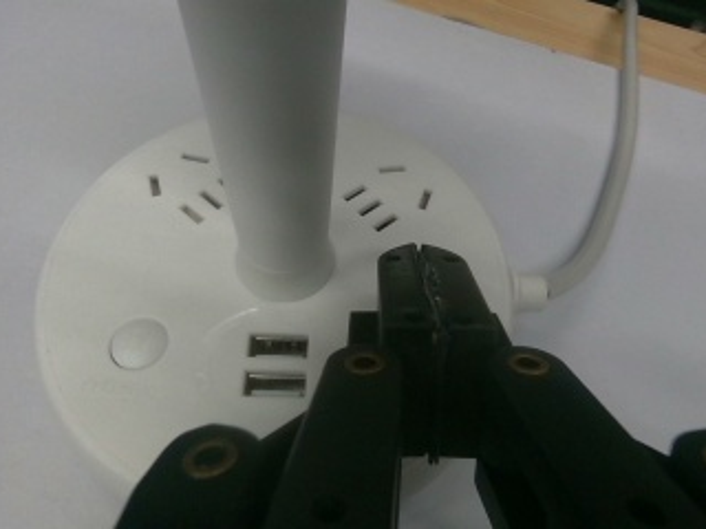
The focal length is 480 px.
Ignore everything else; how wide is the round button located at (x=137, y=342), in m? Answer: ~0.012 m
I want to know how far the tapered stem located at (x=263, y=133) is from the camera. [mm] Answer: ~74 mm
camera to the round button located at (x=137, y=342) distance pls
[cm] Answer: ~10.5 cm
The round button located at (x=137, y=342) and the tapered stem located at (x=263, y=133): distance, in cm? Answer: ~6.0 cm
